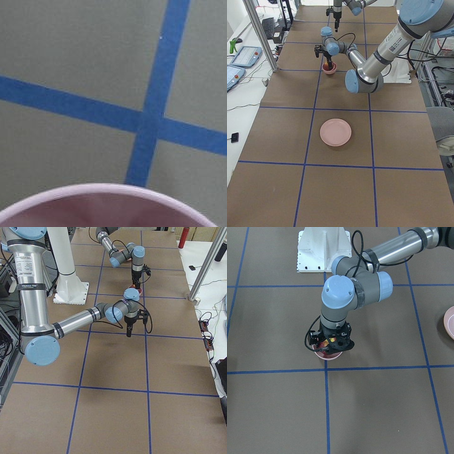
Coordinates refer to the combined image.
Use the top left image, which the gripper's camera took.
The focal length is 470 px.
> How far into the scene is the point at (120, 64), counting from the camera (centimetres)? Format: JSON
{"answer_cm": 20.6}
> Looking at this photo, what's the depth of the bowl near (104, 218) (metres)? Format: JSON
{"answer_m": 0.180}
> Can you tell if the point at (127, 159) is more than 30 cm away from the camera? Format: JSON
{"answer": false}
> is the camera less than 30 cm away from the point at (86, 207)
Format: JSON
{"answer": true}
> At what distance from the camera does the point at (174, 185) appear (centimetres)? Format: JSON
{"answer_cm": 21.2}
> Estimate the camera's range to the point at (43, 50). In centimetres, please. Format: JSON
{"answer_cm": 20.0}
